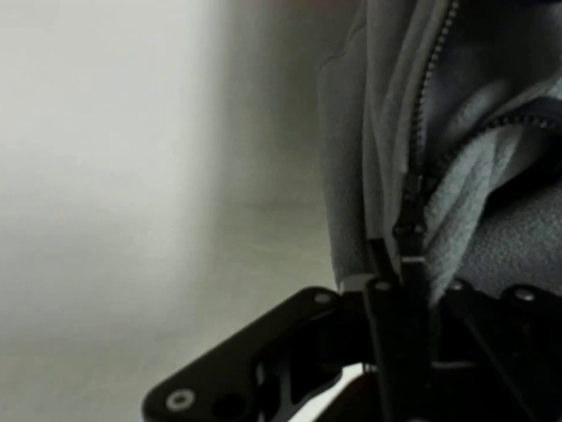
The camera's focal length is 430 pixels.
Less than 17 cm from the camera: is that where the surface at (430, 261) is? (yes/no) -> Yes
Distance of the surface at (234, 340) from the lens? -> 0.103 m
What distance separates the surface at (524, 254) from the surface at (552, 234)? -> 0.013 m
